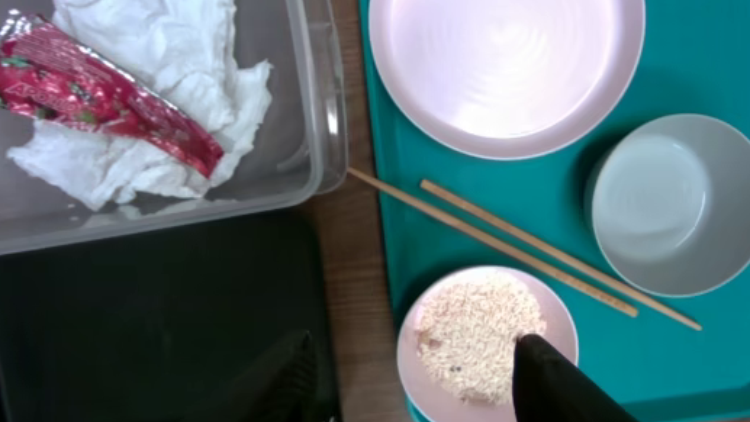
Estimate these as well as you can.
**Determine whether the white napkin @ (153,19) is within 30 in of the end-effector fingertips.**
yes

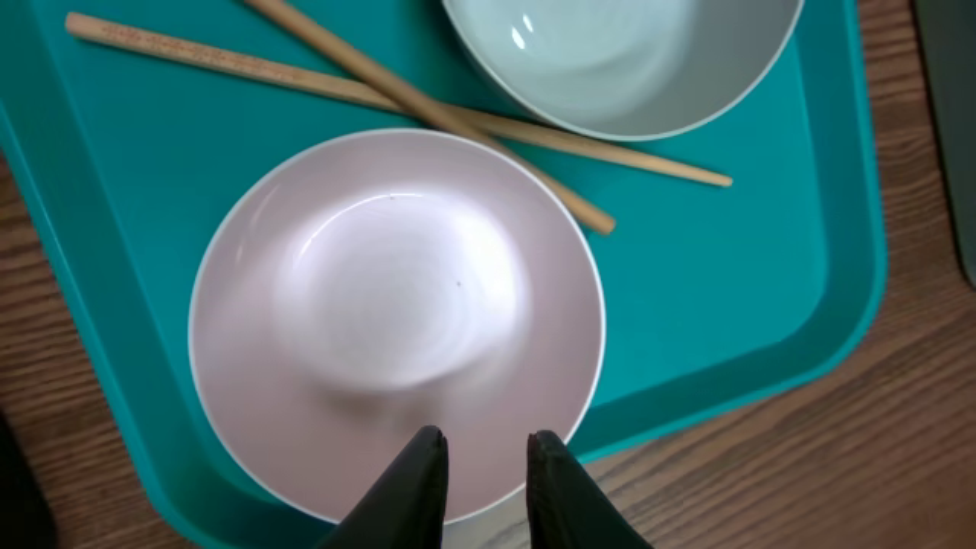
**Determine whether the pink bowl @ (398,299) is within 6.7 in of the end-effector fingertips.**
yes

